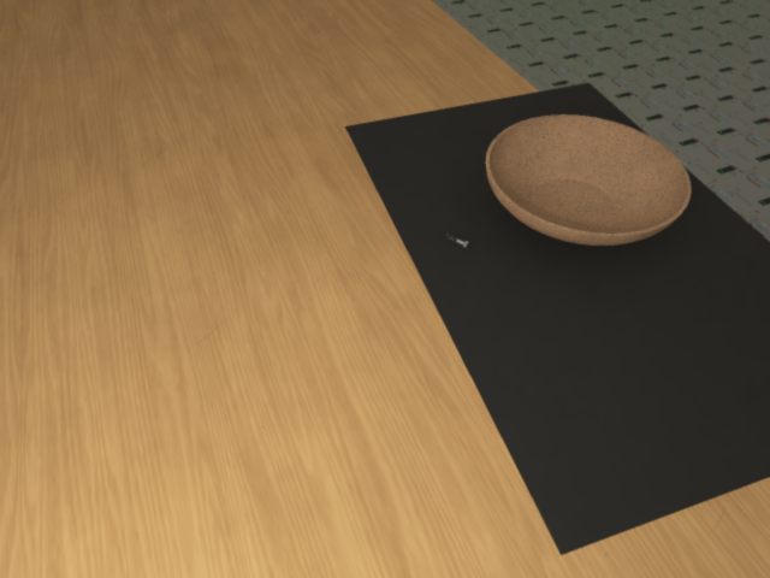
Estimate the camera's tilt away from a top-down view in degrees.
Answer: 42 degrees
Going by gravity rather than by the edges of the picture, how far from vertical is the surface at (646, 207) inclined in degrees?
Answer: 56 degrees
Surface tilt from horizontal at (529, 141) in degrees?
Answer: 49 degrees
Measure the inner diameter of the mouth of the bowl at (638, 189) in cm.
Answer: 18.4 cm
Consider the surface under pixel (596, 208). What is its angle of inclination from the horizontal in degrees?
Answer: 0 degrees
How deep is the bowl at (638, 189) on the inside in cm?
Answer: 4.6 cm
